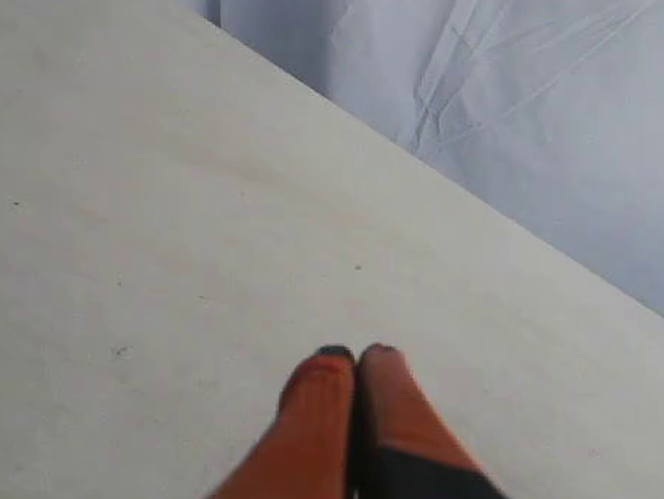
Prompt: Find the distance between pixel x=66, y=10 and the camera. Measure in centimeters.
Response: 54.3 centimeters

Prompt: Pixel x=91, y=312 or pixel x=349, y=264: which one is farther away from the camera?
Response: Pixel x=349, y=264

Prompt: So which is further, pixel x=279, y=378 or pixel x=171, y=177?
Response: Pixel x=171, y=177

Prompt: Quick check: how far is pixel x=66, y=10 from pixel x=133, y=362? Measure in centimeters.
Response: 32.3 centimeters

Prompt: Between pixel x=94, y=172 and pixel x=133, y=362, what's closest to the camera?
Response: Pixel x=133, y=362

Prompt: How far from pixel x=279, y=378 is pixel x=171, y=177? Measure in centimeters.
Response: 15.7 centimeters

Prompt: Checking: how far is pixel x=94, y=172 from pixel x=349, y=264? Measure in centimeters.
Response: 18.1 centimeters

